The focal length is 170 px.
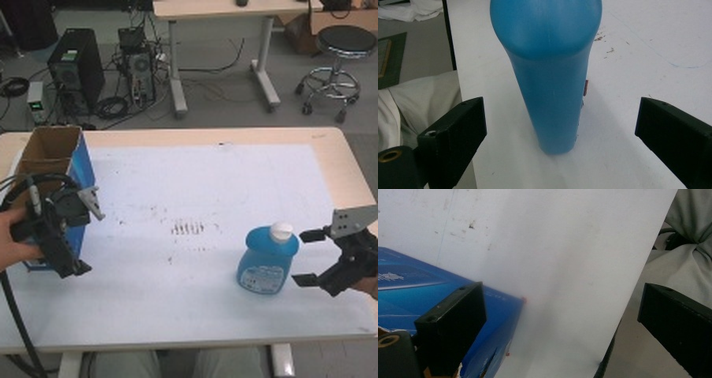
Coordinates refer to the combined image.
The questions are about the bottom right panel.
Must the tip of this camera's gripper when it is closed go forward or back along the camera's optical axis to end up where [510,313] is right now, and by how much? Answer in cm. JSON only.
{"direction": "forward", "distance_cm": 9.5}

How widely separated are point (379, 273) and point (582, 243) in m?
0.240

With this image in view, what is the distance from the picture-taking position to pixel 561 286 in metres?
0.254

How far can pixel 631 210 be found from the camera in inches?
9.13

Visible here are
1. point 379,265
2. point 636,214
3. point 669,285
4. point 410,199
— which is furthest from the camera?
point 669,285

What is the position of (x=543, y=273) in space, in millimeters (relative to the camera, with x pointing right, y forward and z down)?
(-2, 253, -16)

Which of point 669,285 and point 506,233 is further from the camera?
point 669,285

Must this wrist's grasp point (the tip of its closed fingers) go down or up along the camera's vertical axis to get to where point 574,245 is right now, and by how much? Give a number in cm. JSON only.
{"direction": "up", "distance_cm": 6.2}

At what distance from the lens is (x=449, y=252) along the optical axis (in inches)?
10.35

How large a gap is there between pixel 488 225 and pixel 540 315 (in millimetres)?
156

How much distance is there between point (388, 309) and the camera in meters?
0.113

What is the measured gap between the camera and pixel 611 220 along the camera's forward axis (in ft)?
0.773

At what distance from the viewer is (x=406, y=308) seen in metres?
0.127

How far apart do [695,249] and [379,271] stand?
1.857 ft

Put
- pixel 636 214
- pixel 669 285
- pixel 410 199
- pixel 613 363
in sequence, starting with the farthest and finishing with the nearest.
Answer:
pixel 613 363, pixel 669 285, pixel 410 199, pixel 636 214

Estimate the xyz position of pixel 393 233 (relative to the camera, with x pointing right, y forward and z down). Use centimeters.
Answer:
(-24.0, 26.9, -8.0)

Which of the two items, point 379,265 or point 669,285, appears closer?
point 379,265

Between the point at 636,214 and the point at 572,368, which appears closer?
the point at 636,214

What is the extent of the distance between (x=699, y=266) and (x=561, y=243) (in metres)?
0.316

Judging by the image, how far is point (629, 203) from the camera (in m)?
0.231

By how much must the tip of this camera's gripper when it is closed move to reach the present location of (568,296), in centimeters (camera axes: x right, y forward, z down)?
(2.6, 14.1, 1.2)

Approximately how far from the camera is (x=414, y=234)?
0.265m

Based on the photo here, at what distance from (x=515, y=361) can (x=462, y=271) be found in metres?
0.167

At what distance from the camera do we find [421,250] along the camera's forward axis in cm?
26.7

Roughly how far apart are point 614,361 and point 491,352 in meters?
0.996

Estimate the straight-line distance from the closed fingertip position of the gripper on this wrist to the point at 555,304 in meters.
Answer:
0.147

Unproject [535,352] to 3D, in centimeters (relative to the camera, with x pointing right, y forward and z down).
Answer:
(-1.5, 27.1, 10.9)
